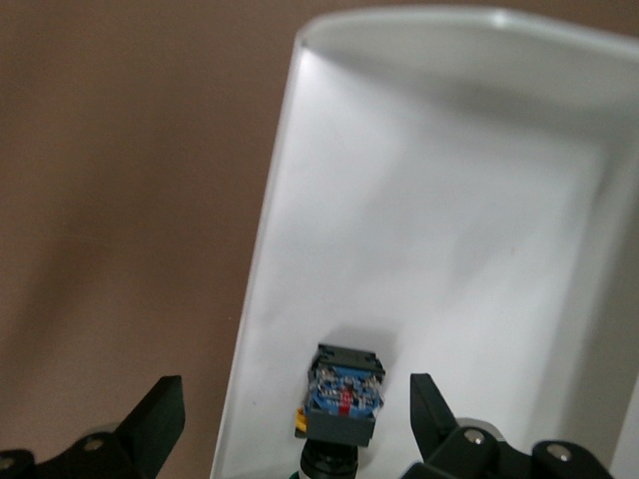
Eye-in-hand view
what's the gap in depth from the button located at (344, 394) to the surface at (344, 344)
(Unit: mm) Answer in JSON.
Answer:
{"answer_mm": 50}
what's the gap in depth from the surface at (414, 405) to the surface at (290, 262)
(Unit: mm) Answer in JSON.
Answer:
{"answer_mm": 110}
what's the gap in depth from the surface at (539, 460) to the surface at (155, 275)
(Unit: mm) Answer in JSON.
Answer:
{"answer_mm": 196}
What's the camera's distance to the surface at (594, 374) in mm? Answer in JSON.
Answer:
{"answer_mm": 233}
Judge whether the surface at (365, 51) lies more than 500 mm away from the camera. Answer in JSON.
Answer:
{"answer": false}
